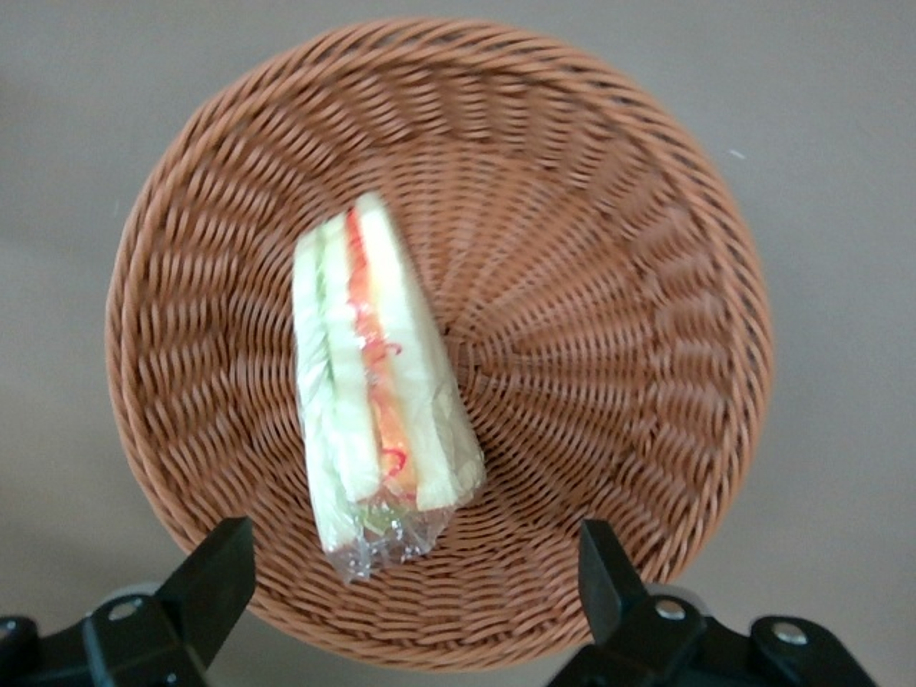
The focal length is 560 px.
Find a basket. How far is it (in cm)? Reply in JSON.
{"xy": [601, 286], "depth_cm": 27.2}
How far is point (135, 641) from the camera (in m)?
0.096
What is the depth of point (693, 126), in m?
0.273
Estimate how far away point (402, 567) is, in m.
0.301
